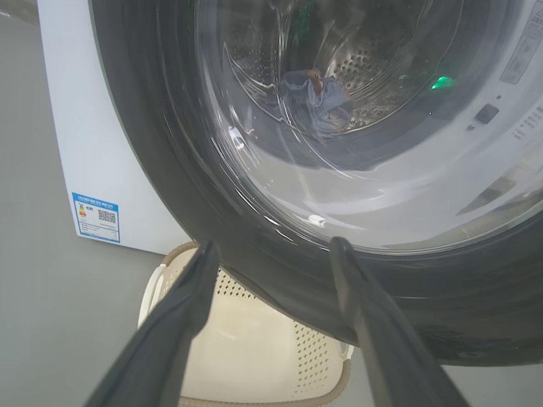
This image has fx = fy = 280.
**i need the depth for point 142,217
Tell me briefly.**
43.5 centimeters from the camera.

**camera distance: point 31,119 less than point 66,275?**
No

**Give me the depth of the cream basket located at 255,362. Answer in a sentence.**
The camera is 47.8 centimeters from the cream basket located at 255,362.

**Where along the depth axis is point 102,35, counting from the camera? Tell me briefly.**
About 23.5 centimeters from the camera.

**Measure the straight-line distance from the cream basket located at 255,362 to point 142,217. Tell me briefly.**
Straight line: 30.6 centimeters.

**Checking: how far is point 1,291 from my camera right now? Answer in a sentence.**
It's 40.0 centimeters away.

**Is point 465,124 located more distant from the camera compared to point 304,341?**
No

